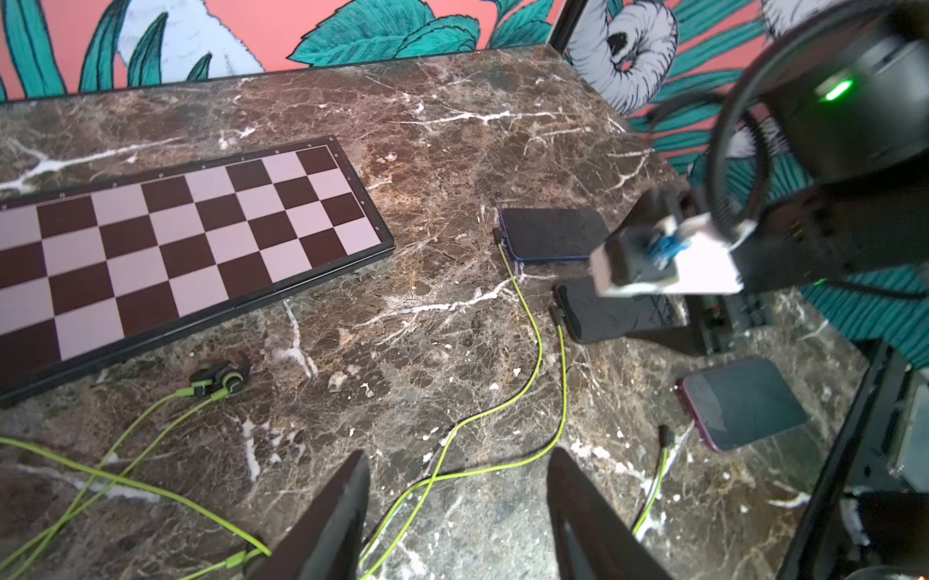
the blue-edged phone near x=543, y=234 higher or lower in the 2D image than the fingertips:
Higher
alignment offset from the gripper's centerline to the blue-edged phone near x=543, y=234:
Right: 11cm; down: 4cm
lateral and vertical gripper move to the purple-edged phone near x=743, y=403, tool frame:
Right: 31cm; down: 18cm
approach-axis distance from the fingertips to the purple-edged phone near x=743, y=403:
19cm
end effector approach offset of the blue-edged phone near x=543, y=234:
31cm
